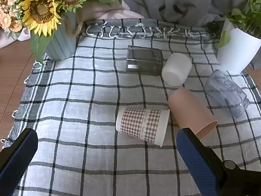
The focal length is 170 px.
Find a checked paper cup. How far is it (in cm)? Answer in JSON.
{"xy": [142, 123], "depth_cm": 28.9}
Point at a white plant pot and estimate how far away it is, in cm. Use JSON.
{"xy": [238, 49], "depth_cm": 36.8}
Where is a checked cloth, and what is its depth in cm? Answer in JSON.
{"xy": [98, 169], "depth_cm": 28.6}
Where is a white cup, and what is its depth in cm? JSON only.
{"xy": [176, 69], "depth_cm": 37.5}
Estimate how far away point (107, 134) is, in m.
0.336
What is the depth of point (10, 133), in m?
0.336
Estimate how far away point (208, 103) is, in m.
0.369
